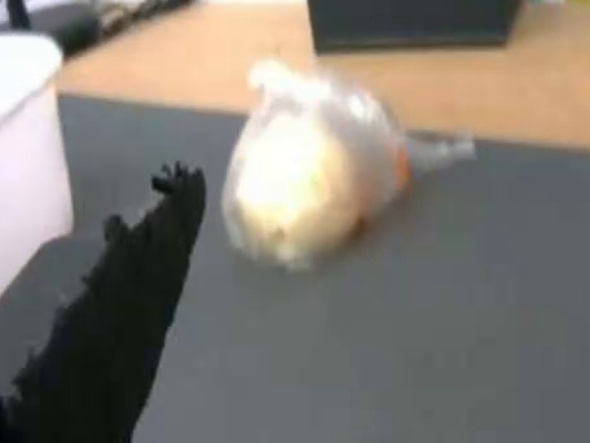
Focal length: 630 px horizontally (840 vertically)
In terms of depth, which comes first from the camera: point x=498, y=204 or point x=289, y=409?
point x=289, y=409
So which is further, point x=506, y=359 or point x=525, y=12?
point x=525, y=12
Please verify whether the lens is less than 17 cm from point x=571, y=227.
no
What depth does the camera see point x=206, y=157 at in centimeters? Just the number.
52.8
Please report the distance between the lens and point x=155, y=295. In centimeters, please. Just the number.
11.2
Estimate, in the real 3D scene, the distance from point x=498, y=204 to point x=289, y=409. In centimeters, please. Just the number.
16.9
